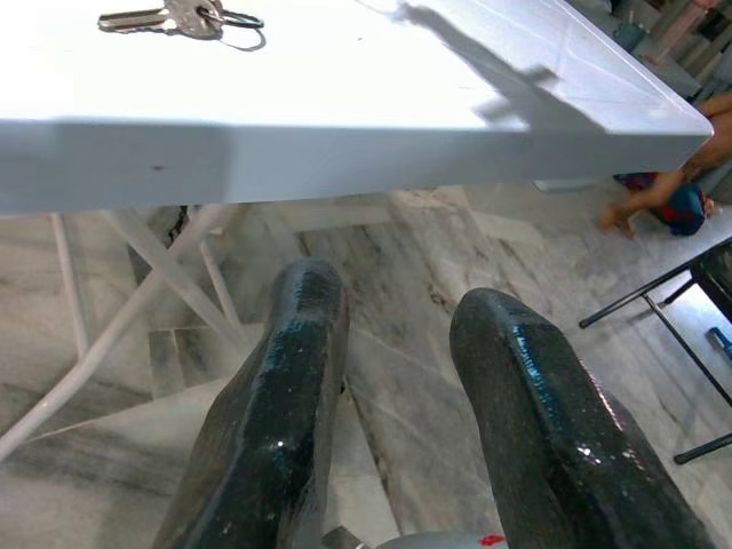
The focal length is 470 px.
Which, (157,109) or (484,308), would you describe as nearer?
(484,308)

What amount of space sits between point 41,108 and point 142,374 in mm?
764

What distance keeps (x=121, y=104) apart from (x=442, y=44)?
200 mm

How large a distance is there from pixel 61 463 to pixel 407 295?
73.6 cm

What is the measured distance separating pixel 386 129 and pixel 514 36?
0.716 feet

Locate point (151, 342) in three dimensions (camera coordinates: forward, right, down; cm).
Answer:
(83.3, -38.9, 11.8)

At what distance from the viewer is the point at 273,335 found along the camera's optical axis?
0.229ft

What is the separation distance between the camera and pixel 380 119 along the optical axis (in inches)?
7.63

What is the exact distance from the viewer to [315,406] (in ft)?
0.199

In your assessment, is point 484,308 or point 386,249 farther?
point 386,249

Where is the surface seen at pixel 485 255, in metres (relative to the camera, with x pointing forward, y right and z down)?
(1.303, 0.329, -0.060)

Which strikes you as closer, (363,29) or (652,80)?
(363,29)

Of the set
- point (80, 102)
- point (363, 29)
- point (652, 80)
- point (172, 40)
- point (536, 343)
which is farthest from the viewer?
point (652, 80)

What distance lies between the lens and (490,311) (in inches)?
3.38

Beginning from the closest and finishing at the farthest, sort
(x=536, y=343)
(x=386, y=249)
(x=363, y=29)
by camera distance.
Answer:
(x=536, y=343)
(x=363, y=29)
(x=386, y=249)

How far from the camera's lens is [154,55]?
0.168 metres

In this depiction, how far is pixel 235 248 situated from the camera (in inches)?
39.88

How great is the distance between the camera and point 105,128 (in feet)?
0.459

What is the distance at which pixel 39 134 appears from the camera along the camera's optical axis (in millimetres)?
132

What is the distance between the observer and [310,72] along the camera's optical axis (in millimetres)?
200

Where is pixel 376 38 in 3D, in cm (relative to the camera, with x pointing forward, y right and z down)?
(25.0, 0.5, -12.9)

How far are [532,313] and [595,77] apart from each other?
0.346m

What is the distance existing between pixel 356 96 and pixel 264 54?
0.139 feet
